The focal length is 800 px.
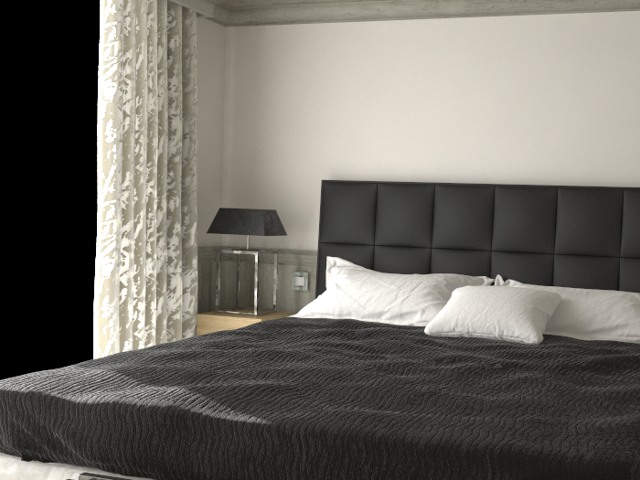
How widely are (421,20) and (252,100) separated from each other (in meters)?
1.34

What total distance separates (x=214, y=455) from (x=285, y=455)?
247mm

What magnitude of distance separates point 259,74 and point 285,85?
8.8 inches

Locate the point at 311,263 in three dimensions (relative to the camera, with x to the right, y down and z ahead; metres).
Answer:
(-0.05, 0.17, 5.62)

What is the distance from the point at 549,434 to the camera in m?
2.25

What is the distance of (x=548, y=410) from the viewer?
2530 mm

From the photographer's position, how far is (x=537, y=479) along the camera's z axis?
206 centimetres

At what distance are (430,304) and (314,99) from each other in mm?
1818

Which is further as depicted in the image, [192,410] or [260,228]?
[260,228]

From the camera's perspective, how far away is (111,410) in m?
2.68

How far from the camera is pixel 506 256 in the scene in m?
4.87

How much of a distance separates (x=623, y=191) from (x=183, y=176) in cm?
276

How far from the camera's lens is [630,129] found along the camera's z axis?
15.2 ft

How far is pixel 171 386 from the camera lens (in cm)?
293

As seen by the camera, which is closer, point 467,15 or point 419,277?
point 419,277

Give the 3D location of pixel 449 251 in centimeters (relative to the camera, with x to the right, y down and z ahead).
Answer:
(82, 7, 504)

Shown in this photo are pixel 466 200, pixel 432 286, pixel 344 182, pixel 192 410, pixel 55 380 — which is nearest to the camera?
pixel 192 410

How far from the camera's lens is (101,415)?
269 centimetres

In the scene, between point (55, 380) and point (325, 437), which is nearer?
point (325, 437)

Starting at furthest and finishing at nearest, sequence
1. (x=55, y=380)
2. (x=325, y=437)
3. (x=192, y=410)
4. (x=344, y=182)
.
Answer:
(x=344, y=182), (x=55, y=380), (x=192, y=410), (x=325, y=437)

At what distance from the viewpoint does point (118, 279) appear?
479 cm

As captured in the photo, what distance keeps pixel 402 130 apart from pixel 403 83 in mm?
305

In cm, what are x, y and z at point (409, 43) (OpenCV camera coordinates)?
(59, -129, 527)
